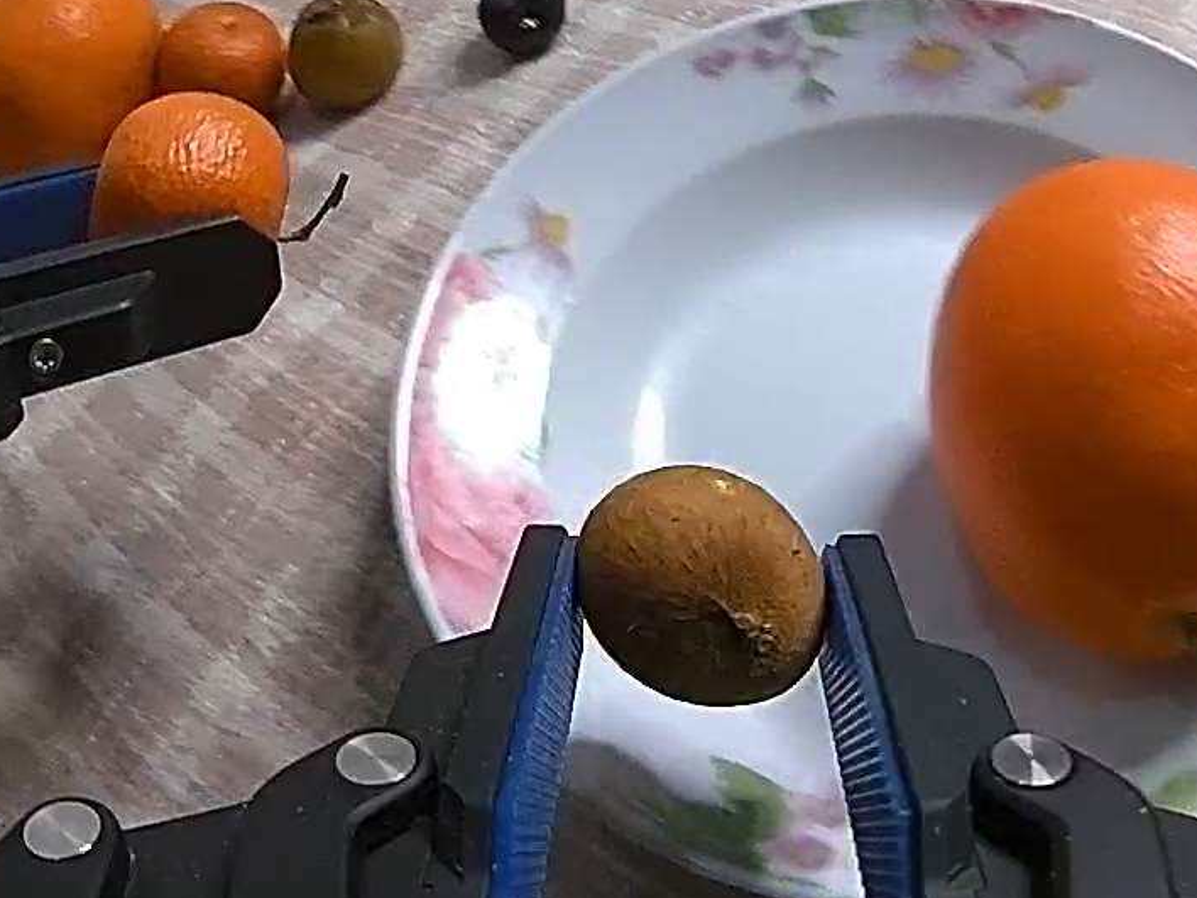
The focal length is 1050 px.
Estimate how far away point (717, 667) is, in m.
0.108
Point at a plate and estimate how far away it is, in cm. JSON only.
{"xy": [683, 247], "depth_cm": 21.1}
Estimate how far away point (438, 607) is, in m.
0.149
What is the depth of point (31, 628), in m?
0.193
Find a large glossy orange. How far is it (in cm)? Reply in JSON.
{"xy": [1148, 399], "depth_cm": 11.9}
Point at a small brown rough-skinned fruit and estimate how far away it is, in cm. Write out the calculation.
Location: (704, 585)
Edge pixels: (579, 587), (825, 587)
Apparent size = 825 - 579 = 246 px
Actual size ≈ 2.7 cm
Depth = focal length * actual size / apparent size = 1050 * 2.7 / 246 = 11.5 cm
